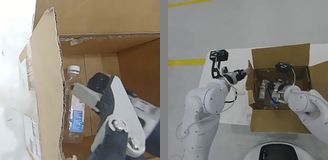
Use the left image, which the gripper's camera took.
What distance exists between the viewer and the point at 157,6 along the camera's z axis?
340mm

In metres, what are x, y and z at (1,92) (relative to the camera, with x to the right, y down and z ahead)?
(-0.186, 0.033, 0.380)

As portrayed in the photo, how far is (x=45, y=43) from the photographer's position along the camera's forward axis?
19.8 centimetres

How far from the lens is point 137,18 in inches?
13.49

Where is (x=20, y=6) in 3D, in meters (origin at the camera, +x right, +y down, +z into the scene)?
(-0.153, -0.200, 0.415)

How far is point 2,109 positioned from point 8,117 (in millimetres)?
25

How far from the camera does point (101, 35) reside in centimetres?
34.1

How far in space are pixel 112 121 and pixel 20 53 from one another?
36.1 centimetres

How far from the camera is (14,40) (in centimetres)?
40.4

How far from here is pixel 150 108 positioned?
28.1 centimetres

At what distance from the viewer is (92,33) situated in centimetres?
32.3

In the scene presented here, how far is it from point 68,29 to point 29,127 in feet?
0.703

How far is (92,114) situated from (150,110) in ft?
0.758

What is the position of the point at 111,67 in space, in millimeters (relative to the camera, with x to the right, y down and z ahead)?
(87, -37, 530)

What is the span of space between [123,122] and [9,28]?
0.391 metres

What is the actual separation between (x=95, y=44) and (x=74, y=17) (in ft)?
0.410

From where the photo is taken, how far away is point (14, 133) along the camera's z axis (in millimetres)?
391

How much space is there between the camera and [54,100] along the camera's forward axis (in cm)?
18.2
